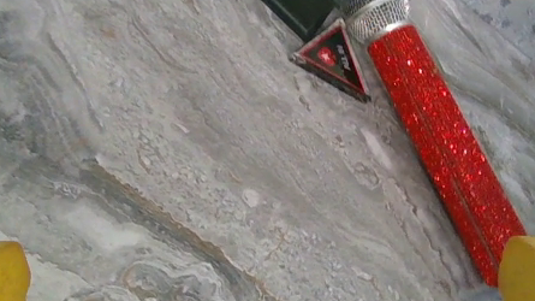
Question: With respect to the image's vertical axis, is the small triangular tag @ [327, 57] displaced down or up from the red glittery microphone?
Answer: up

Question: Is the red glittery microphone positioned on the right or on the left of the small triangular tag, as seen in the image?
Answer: right

